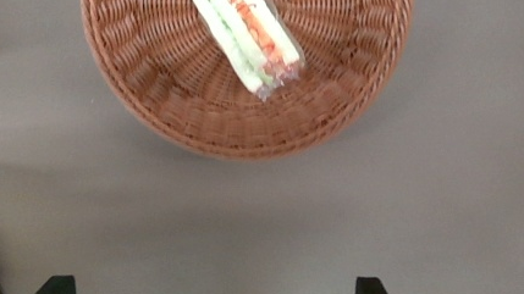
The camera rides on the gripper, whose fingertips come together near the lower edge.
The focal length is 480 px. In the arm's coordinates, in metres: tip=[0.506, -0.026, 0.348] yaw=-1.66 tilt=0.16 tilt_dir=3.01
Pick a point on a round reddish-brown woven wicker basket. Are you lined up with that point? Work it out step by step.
Round reddish-brown woven wicker basket: pixel (349, 77)
Where the gripper would land: (242, 78)
Gap right in the image ≈ 0.105 m
Gap up in the image ≈ 0.003 m
Image right, in the arm's axes = (cos(yaw), sin(yaw)) = (cos(-1.66), sin(-1.66)) = (-0.089, -0.996)
Image up, in the arm's axes = (-sin(yaw), cos(yaw)) = (0.996, -0.089)
Move = gap right · image right + gap up · image up = 0.105 · (-0.089, -0.996) + 0.003 · (0.996, -0.089) = (-0.006, -0.105) m
Goal = tip + move = (0.506, -0.026) + (-0.006, -0.105) = (0.500, -0.131) m
Length of the move = √((-0.006)² + (-0.105)²) = 0.105 m
Lined up (within 0.02 m)? 0.105 ≥ 0.02, so no
